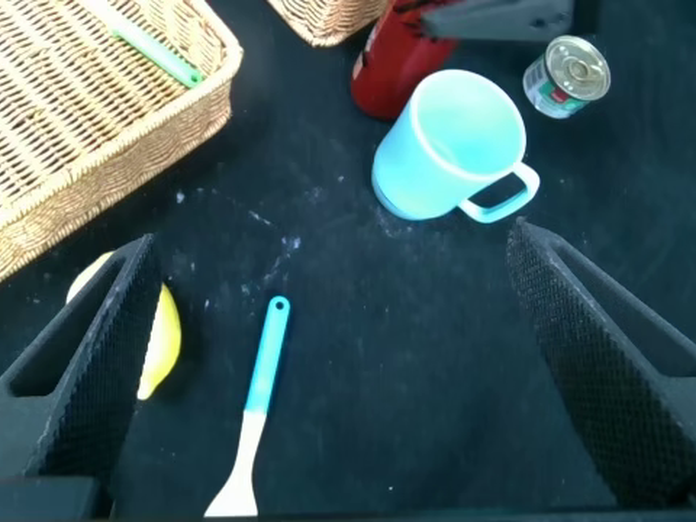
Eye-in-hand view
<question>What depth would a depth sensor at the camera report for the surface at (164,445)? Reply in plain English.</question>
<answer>Roughly 282mm from the viewpoint.</answer>
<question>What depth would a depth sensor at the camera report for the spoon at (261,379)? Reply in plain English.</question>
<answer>Close to 300mm.</answer>
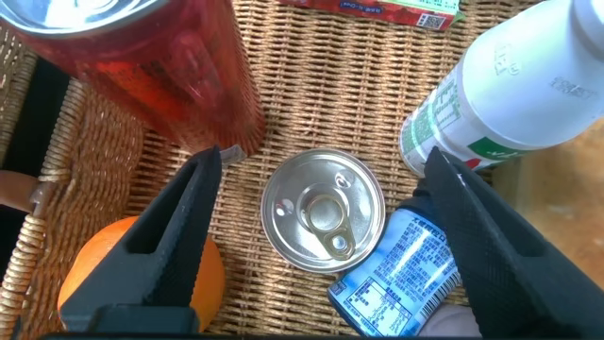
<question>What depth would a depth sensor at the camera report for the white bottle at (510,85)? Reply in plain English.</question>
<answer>Roughly 102mm from the viewpoint.</answer>
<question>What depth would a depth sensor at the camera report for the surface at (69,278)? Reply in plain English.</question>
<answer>Close to 133mm.</answer>
